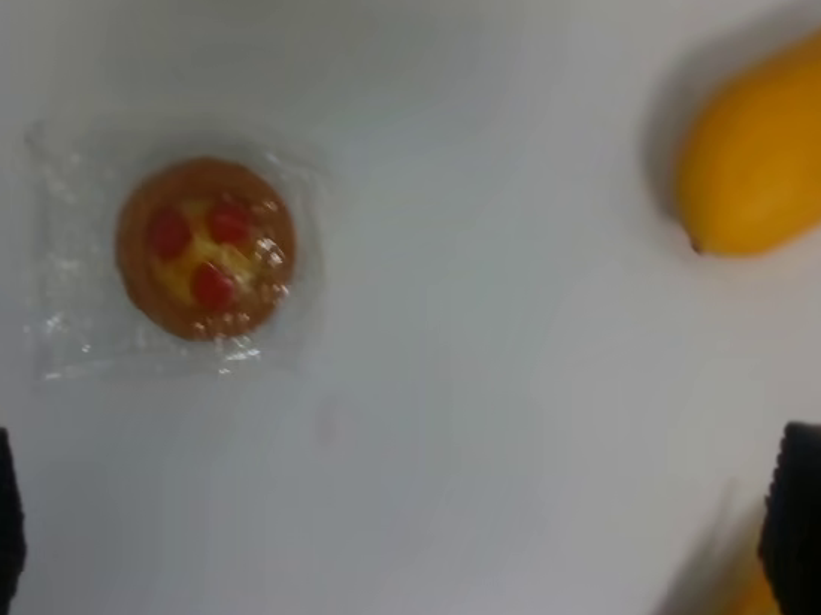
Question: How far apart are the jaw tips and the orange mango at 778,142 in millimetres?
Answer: approximately 254 mm

